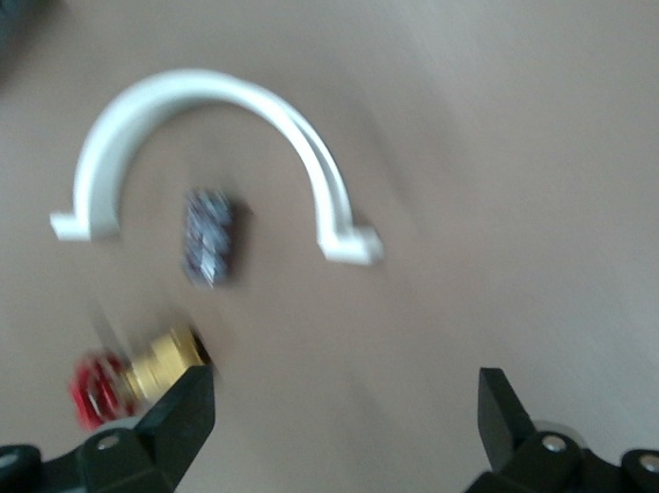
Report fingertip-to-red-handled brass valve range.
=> 7.0 inches
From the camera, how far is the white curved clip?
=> 9.6 inches
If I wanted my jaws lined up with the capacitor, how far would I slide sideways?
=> 3.2 inches to the left
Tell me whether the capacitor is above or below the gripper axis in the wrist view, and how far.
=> 1.9 inches up
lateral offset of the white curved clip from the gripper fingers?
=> 3.5 inches to the left
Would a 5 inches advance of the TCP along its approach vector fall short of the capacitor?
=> no
